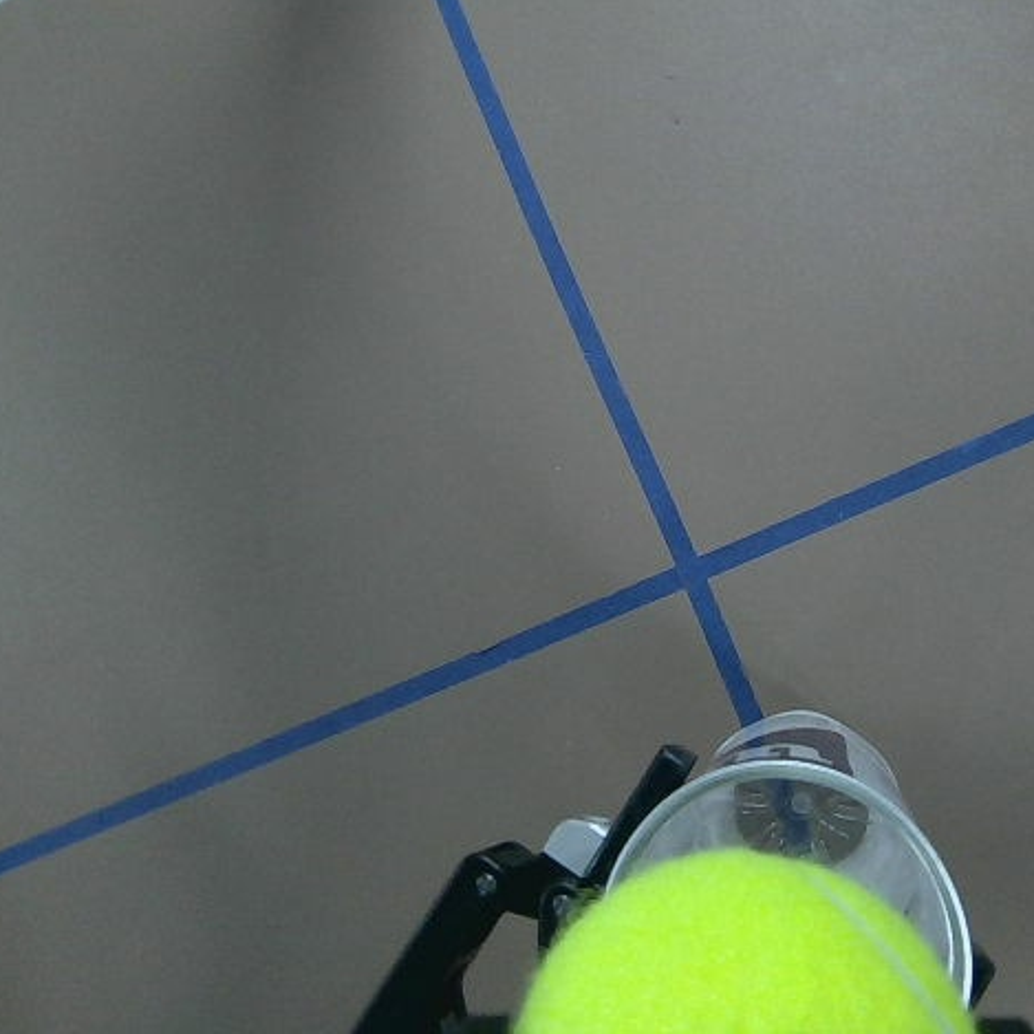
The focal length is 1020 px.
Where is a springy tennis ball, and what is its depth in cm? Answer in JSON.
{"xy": [722, 940], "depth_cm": 14.0}
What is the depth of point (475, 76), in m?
0.47
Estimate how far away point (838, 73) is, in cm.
43.9
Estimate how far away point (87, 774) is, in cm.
46.1
